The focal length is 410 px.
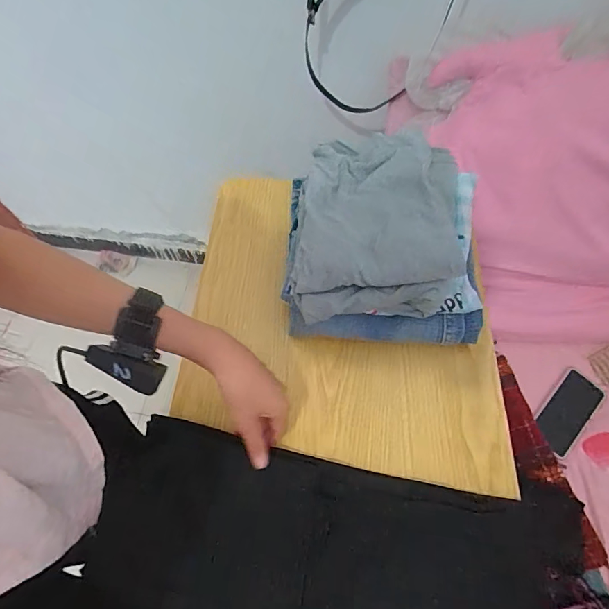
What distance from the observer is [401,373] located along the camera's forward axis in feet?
1.648

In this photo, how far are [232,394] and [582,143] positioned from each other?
1.965 feet

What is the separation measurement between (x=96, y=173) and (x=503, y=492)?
1257 mm

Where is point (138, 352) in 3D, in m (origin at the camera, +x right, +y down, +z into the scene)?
(-0.154, 0.045, 0.384)

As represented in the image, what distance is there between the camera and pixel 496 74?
2.005ft

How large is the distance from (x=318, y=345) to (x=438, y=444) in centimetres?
18.1

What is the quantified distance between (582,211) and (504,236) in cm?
11.6

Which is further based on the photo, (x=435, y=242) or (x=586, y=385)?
(x=586, y=385)

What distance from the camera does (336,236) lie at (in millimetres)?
482

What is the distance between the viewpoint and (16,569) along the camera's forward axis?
0.344 metres

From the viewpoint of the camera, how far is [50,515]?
1.254 feet

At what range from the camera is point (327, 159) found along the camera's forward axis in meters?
0.553

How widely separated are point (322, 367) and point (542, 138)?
458 mm

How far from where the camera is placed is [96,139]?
1.106 m

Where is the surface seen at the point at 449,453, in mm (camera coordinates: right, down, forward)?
(161, 166, 458)

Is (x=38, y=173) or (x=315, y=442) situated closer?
(x=315, y=442)

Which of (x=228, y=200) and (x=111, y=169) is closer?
(x=228, y=200)

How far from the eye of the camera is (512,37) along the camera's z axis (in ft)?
1.984

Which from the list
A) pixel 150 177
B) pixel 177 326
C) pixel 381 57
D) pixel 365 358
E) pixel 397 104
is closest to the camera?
pixel 177 326

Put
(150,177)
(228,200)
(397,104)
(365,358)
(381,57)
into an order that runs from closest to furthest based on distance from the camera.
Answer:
(365,358) → (228,200) → (397,104) → (381,57) → (150,177)

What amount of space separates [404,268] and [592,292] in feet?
1.698

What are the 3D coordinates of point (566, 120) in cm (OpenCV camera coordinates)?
(36.4, -25.6, 57.5)

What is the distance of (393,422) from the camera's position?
0.481 m
